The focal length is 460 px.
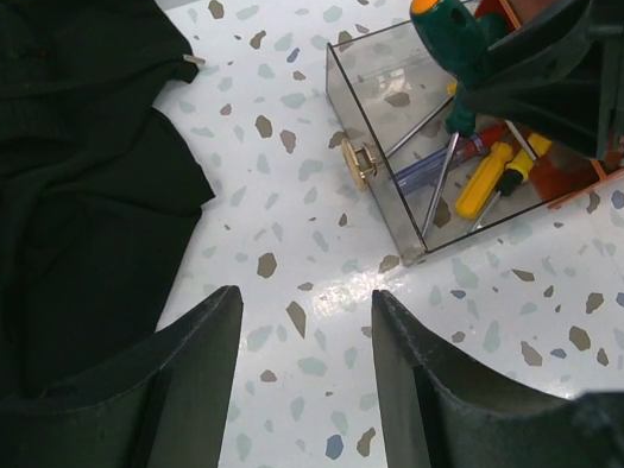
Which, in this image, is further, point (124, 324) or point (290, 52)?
point (290, 52)

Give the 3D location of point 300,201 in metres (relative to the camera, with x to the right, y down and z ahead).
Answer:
(-0.009, -0.025, 0.359)

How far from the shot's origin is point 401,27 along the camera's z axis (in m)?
0.36

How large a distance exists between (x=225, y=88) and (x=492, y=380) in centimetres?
35.0

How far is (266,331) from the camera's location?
1.104 ft

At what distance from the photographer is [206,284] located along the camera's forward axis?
0.34 m

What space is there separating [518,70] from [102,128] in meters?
0.28

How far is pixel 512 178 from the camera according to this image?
343 mm

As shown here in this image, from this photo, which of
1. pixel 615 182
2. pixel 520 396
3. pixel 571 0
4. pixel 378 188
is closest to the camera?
pixel 520 396

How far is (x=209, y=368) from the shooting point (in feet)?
0.35

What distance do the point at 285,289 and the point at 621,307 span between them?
0.840 ft

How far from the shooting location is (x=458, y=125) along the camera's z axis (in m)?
0.34

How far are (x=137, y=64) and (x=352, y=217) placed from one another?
0.20 meters

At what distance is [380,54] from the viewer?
15.00 inches

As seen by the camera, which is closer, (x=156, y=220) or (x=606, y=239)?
(x=156, y=220)

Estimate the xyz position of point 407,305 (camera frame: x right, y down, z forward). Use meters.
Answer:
(0.070, 0.053, 0.342)

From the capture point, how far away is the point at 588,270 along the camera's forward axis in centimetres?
34.9

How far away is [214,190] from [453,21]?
0.21 m

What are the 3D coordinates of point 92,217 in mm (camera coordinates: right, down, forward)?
(-149, -11, 318)

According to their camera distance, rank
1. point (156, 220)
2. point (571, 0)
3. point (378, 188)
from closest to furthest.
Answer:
point (571, 0) < point (156, 220) < point (378, 188)

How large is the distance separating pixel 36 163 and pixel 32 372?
5.52 inches

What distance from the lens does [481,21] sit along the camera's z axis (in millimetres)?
341

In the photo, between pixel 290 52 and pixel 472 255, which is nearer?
pixel 472 255
